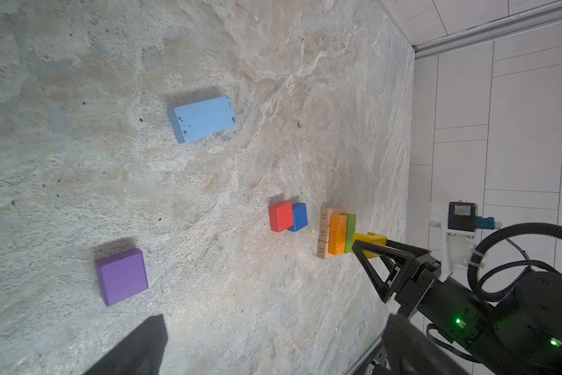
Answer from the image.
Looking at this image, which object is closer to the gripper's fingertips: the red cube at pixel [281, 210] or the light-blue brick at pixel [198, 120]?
the light-blue brick

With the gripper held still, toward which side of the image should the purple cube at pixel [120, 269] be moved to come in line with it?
right

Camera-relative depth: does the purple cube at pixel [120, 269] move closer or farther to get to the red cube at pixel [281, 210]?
farther

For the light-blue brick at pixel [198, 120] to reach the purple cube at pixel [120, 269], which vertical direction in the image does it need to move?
down

